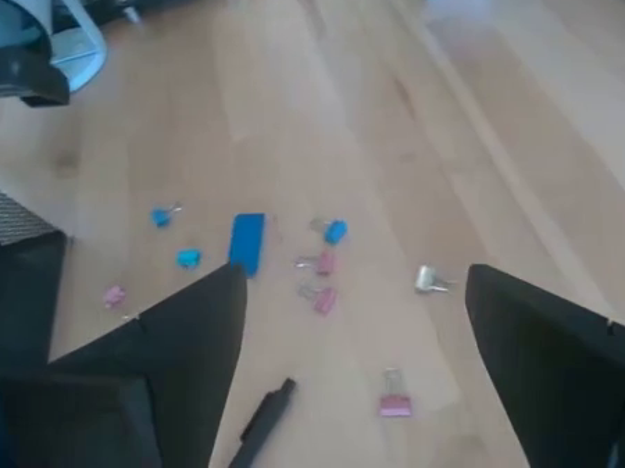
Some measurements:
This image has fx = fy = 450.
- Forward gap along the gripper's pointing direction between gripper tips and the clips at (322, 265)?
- about 17.0 centimeters
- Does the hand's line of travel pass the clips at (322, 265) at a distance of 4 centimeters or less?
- no
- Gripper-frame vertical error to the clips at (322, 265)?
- 7.9 centimeters down
